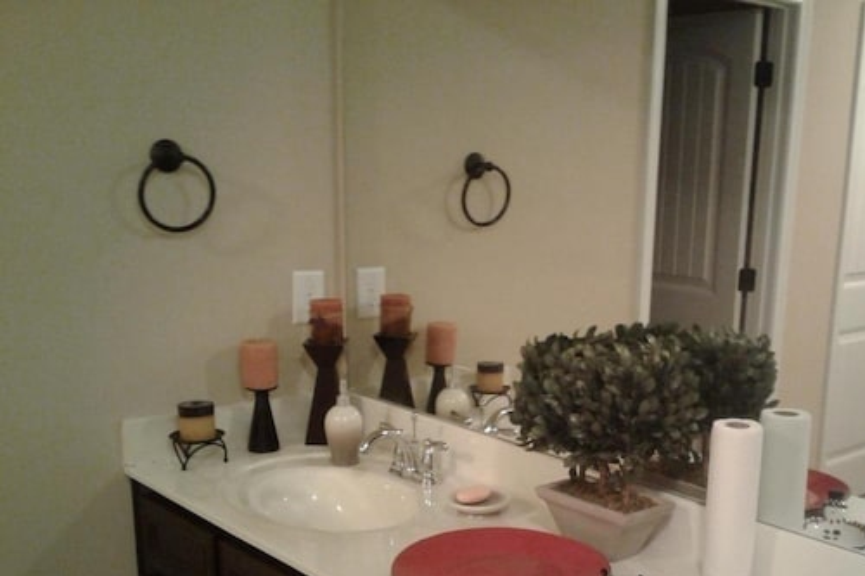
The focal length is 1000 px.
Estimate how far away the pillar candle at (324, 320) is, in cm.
248.2
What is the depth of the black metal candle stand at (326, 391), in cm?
246.5
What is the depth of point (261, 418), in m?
2.41
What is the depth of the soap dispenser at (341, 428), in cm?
232.6
